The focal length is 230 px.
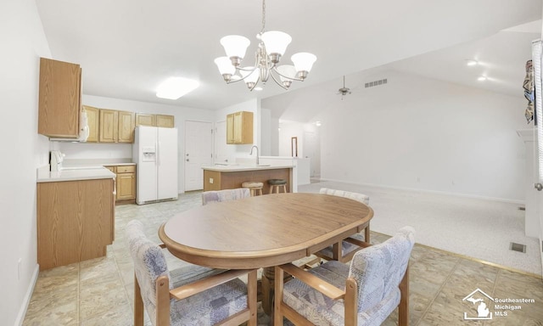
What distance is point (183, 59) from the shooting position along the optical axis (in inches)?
127

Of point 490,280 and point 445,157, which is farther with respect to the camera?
point 445,157

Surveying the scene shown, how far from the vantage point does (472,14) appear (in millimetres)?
2133

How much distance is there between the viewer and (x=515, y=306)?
1.69m

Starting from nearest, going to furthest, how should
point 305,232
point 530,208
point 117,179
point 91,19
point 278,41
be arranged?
point 305,232
point 278,41
point 91,19
point 530,208
point 117,179

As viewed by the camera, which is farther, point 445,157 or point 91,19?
point 445,157

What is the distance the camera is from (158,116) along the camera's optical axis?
5922 millimetres

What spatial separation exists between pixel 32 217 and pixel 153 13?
2.14 m

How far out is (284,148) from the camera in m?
10.6

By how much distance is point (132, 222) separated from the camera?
1262mm

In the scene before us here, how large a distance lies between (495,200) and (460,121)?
81.4 inches

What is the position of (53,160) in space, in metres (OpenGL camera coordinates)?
(-3.04, 0.04, -3.18)

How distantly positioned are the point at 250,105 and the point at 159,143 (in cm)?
229

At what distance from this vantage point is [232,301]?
1110 millimetres

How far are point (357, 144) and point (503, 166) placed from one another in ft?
12.6

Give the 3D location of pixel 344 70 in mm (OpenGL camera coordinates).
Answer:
(1159, 1468, -3611)

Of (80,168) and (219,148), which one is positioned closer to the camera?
(80,168)

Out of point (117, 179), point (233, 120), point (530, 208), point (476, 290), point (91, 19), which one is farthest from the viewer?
point (233, 120)

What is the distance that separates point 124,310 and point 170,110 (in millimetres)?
5448

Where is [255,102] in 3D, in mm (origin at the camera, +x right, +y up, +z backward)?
(-376, 1454, -5480)

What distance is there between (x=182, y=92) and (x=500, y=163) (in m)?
7.39

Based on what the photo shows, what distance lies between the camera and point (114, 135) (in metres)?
5.28

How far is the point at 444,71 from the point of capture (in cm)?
476
